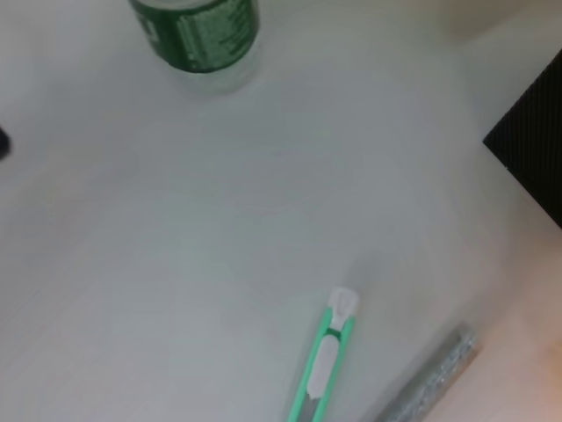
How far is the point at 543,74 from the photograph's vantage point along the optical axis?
0.711ft

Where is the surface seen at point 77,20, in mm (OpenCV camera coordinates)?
(-120, -110, 309)

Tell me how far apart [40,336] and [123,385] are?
0.160 feet

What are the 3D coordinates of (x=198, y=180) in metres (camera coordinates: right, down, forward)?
(-0.047, -0.017, 0.284)

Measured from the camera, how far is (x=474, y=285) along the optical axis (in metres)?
0.267

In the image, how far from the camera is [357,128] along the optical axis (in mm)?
290

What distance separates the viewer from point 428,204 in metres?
0.278

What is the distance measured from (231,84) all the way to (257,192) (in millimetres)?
61

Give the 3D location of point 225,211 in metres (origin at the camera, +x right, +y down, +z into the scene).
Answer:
(-0.032, 0.000, 0.279)

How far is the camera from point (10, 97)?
0.978 ft

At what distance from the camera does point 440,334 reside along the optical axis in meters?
0.261

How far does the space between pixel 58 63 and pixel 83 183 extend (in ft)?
0.242

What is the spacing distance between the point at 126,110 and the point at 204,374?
0.484 feet

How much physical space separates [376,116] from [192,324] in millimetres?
147

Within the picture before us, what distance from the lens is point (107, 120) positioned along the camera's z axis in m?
0.293

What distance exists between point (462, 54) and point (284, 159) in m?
0.117

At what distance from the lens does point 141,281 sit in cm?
27.1

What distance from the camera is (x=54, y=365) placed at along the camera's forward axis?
0.262 meters
